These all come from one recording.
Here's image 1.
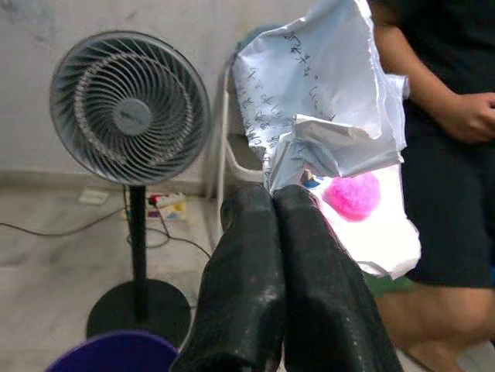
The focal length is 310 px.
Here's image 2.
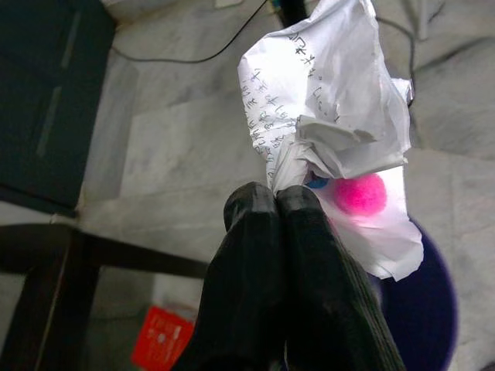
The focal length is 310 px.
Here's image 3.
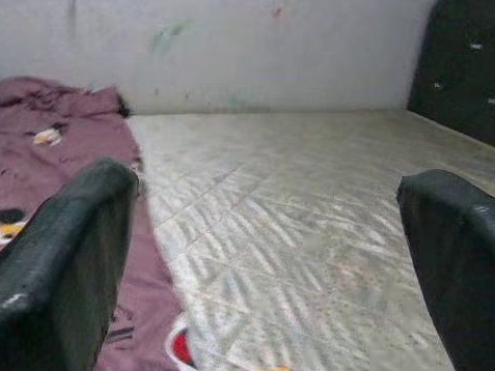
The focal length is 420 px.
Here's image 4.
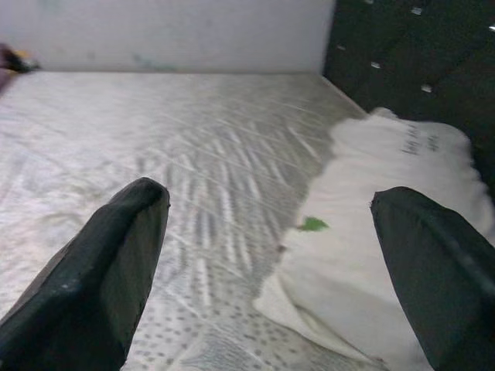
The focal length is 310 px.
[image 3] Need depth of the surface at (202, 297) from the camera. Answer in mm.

Approximately 569 mm.

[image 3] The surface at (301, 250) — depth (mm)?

About 677 mm from the camera.

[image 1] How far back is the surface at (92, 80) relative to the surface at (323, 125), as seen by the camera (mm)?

Estimated 401 mm.

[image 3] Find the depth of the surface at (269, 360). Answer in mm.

I'd estimate 477 mm.

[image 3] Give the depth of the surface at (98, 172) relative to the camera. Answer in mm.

The surface at (98, 172) sits about 86 mm away.

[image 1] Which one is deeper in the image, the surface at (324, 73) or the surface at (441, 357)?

It would be the surface at (441, 357).

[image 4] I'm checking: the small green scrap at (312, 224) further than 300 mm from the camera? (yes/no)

yes

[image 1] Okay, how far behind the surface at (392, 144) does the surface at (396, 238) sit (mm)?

About 33 mm.

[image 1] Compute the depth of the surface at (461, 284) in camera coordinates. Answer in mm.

Close to 539 mm.

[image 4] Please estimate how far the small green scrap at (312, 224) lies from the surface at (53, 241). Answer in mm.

Roughly 470 mm in a straight line.

